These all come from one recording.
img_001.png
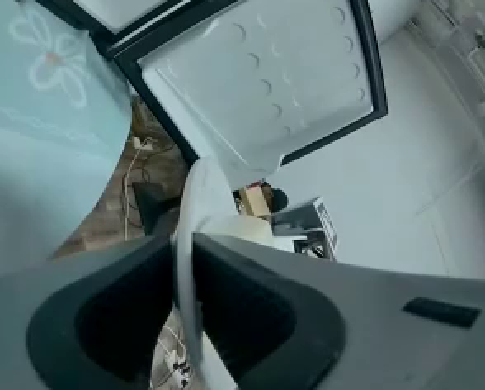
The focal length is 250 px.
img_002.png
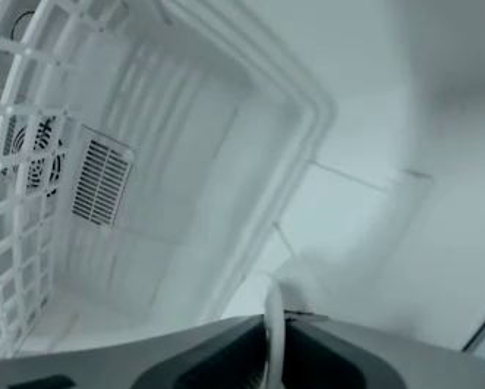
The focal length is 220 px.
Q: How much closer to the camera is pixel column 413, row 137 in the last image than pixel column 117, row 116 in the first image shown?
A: 26.1 centimeters.
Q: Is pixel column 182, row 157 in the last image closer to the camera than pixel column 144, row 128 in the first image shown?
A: Yes.
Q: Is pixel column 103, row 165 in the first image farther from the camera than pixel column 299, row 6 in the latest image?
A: Yes.
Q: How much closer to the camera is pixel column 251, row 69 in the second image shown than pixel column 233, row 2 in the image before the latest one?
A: 13.0 centimeters.
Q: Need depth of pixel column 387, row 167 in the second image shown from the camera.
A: 9.6 centimeters.
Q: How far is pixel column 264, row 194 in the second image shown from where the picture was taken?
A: 22.2 centimeters.
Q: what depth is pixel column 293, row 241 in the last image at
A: 15.2 centimeters.
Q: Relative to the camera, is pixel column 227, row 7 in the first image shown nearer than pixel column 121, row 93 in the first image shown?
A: Yes.
